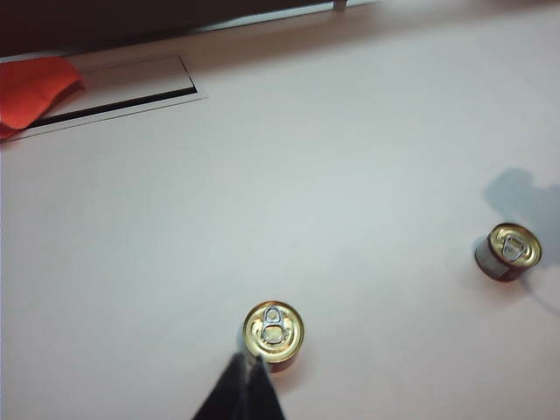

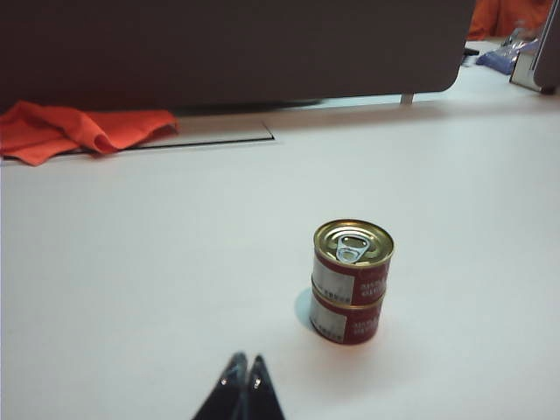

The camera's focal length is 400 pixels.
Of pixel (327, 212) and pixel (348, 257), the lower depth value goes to pixel (348, 257).
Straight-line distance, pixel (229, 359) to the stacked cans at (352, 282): 0.10 metres.
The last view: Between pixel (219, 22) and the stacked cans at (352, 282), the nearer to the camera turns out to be the stacked cans at (352, 282).
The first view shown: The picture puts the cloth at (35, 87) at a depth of 0.53 metres.
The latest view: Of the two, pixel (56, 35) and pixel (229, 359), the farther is pixel (56, 35).
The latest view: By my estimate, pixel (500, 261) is 0.38 metres from the camera.
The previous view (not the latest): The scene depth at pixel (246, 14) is 0.67 metres.
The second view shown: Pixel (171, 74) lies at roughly 0.65 metres from the camera.
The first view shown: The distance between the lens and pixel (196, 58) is 0.63 metres.
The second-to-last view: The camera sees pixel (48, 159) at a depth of 0.49 metres.
